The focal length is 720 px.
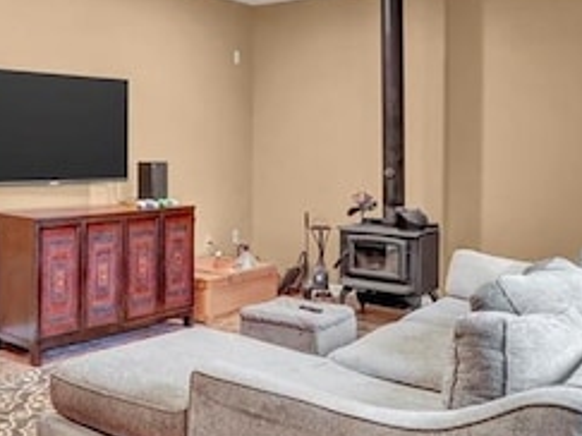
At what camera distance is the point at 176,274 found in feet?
16.8

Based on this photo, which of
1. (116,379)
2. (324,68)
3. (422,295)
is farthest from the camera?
(324,68)

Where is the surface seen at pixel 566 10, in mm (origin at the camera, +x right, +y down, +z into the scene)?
(1888, -1496, 5552)

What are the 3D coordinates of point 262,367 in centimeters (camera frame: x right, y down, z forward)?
(-12, 54, 274)

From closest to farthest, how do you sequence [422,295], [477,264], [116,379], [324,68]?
[116,379], [477,264], [422,295], [324,68]

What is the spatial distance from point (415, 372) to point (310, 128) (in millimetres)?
3980

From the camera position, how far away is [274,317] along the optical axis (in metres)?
3.86

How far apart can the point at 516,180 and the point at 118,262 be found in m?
3.06

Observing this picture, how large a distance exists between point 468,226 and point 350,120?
4.13 feet

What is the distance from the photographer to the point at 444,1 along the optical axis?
234 inches

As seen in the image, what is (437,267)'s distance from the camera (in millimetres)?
5776

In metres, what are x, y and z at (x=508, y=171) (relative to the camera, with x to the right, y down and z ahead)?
(1.56, -0.38, 5.86)

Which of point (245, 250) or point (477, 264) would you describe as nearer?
point (477, 264)

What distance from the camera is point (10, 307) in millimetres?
4228

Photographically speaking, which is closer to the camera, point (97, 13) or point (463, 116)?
point (97, 13)

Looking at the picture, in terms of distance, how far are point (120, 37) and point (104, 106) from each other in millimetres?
637

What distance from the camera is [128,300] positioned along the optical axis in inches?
185

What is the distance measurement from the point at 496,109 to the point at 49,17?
342 cm

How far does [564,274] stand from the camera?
2.69m

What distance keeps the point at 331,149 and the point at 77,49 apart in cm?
252

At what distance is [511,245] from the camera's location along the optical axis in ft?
19.4

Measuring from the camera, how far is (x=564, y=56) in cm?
559

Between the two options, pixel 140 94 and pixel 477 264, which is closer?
pixel 477 264
